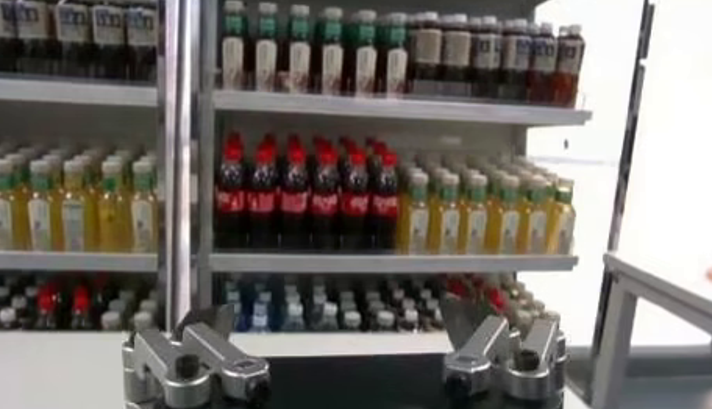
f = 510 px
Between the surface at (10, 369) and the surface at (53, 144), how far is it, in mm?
Roughly 1004 millimetres in a straight line.
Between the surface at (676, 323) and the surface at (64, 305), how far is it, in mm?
Roughly 2248 millimetres in a straight line.
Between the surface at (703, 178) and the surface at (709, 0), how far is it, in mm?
Roughly 636 millimetres in a straight line.
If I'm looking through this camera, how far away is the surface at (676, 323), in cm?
Roughly 216.6 centimetres.
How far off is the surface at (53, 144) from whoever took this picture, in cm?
Roughly 133.0 centimetres.
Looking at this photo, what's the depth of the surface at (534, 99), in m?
That's 1.263 metres.
